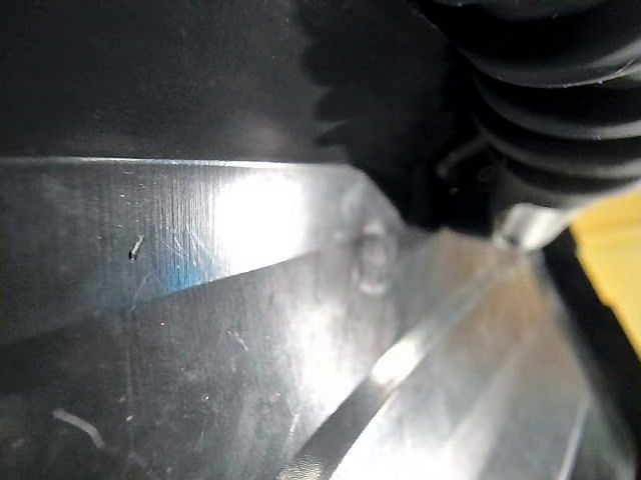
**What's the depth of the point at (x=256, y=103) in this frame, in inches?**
approx. 2.5in

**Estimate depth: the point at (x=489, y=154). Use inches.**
approx. 3.7in

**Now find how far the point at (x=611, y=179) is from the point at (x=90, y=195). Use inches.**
approx. 4.5in

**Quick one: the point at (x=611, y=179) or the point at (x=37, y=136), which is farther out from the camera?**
the point at (x=611, y=179)

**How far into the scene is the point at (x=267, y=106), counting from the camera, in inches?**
approx. 2.6in

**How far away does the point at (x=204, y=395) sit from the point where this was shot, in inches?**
approx. 2.5in

